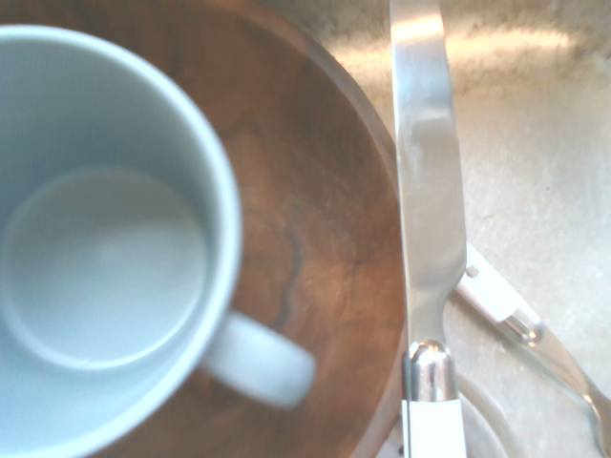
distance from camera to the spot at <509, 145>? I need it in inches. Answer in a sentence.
The range from the camera to the spot at <509, 145> is 8.0in.
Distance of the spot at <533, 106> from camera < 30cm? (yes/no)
yes
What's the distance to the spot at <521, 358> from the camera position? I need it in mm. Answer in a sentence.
In camera coordinates, the spot at <521, 358> has a depth of 189mm.
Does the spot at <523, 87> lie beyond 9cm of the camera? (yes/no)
yes
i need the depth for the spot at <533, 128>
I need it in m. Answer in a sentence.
In camera coordinates, the spot at <533, 128> has a depth of 0.206m.
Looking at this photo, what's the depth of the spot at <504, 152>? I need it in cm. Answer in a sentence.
Relative to the camera, the spot at <504, 152> sits at a depth of 20.4cm.
